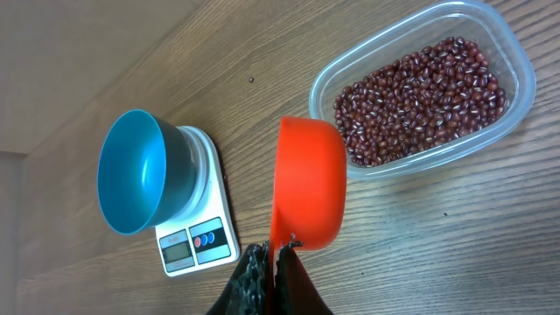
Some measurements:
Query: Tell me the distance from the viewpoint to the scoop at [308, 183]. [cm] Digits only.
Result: 10.0
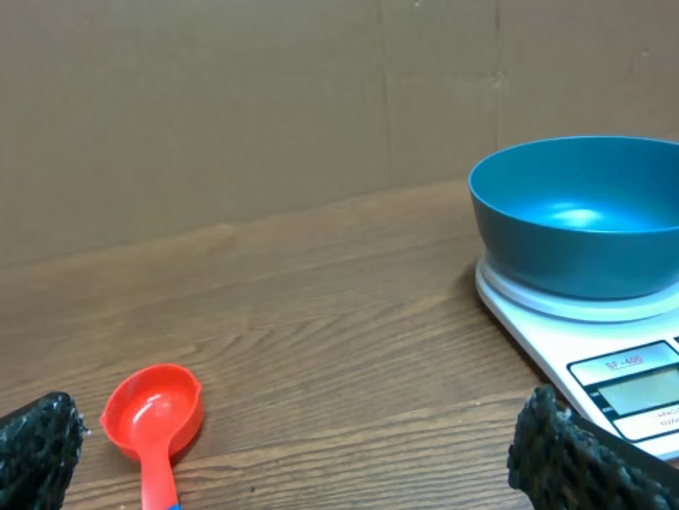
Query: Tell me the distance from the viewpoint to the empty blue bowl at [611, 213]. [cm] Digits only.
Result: 39.6
